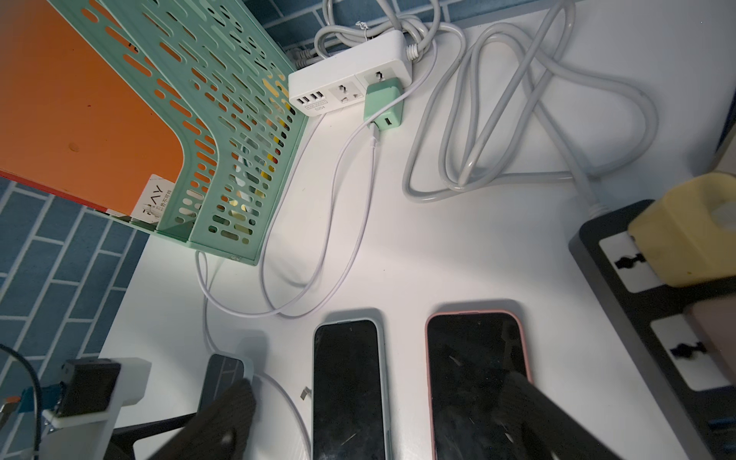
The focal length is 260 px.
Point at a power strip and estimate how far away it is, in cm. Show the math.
Pixel: (328, 85)
Endpoints: (289, 94), (406, 56)
Size in pixels = √((406 − 289)² + (94 − 56)²) = 123 px
Physical size ≈ 15.3 cm
Depth = focal length × physical size / size in pixels = 260 × 15.3 / 123 = 32.3 cm
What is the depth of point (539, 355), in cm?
18.8
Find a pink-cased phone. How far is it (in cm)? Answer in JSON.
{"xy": [466, 312], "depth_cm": 21.0}
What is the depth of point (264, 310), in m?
0.323
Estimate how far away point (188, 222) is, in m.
0.343
